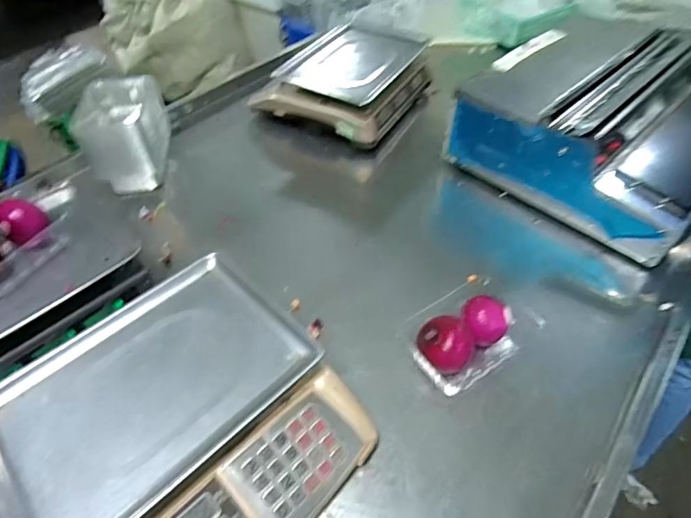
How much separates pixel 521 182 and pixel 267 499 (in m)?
0.65

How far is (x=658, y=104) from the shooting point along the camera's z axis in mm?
821

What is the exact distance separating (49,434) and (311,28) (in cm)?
172.0

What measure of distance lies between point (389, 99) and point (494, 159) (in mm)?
281

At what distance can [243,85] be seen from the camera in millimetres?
1106

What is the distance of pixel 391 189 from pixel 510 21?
2.098 ft

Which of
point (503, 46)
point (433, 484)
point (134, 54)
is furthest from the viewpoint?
point (134, 54)

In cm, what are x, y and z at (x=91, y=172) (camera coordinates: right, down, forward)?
(-48.1, -16.4, 83.7)

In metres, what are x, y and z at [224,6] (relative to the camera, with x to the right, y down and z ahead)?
(-0.506, -1.057, 1.850)

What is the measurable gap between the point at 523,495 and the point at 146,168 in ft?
2.72

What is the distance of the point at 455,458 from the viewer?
0.55 m

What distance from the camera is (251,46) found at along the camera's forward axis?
6.667 ft

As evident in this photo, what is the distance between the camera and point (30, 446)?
0.47 m

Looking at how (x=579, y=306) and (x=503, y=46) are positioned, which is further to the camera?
(x=503, y=46)

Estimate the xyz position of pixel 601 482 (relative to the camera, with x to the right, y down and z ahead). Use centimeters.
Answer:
(28.4, 24.9, 49.1)

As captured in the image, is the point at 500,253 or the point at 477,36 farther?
the point at 477,36

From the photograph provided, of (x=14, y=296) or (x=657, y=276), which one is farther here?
(x=657, y=276)

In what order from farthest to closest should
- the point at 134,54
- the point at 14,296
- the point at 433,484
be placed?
the point at 134,54 → the point at 14,296 → the point at 433,484

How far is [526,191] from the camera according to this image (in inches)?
31.80

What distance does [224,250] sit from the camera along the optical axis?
0.75 metres

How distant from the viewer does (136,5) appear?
1715mm

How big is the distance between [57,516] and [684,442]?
1.52 meters

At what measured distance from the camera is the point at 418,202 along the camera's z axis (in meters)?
0.88
